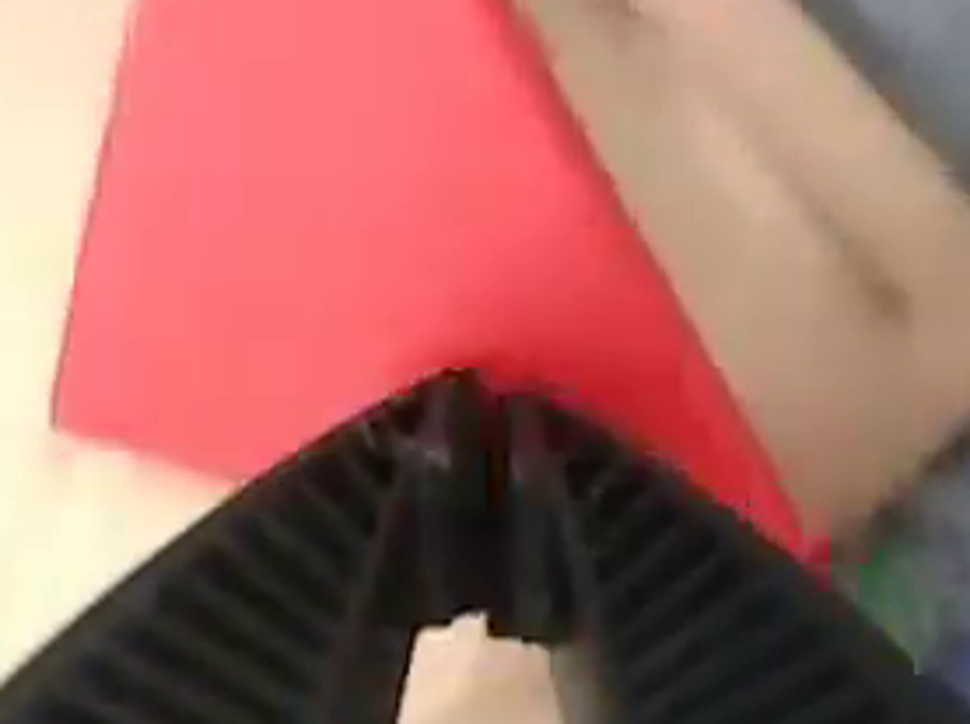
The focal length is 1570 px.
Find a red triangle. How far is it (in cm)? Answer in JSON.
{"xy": [351, 138], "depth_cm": 12.5}
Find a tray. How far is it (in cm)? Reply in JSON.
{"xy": [653, 85], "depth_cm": 13.0}
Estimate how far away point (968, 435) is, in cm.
13.7
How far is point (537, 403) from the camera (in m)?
0.120
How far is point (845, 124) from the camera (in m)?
0.124
